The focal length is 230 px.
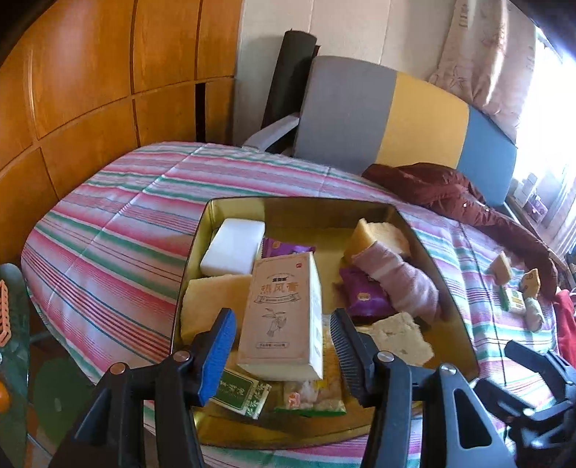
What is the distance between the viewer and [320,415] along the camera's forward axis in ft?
0.469

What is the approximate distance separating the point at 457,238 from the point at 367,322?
0.340m

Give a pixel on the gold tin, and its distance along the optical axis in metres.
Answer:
(324, 213), 0.325 metres

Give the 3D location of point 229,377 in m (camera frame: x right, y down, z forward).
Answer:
(-0.043, 0.106, 0.138)

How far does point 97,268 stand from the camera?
22.9cm

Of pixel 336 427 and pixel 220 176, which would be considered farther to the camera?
pixel 220 176

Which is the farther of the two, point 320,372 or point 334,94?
point 334,94

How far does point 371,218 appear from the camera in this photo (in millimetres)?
331

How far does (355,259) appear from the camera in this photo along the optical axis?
24.9 cm

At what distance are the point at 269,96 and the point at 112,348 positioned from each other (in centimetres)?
118.2

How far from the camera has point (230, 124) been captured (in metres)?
1.277

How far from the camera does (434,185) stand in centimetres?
39.2

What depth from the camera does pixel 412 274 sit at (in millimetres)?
207

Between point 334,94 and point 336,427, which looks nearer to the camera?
point 336,427

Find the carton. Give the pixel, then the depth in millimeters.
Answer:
[288,290], 166 millimeters

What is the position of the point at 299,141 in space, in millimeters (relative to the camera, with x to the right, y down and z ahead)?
(55, -433, 990)

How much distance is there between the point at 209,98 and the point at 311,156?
0.618 metres

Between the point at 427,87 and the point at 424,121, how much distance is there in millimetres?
176

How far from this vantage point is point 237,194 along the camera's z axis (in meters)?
0.386
